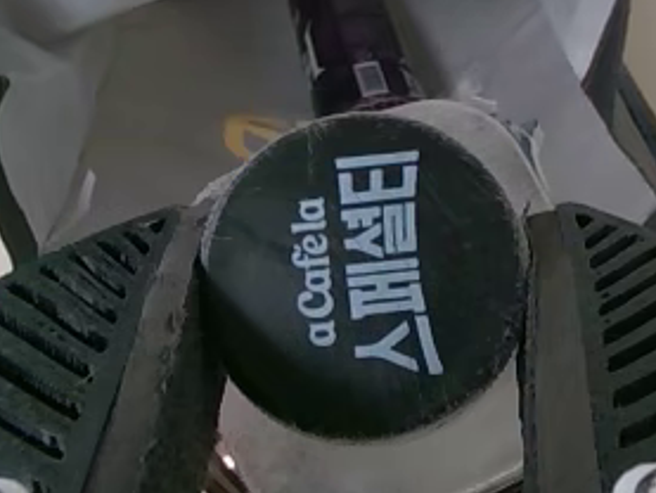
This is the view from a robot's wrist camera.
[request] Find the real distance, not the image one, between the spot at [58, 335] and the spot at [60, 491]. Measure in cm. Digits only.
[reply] 2
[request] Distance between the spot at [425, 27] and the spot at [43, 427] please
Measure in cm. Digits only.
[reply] 49
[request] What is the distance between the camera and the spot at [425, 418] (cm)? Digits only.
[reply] 11
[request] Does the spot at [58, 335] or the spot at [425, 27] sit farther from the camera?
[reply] spot at [425, 27]
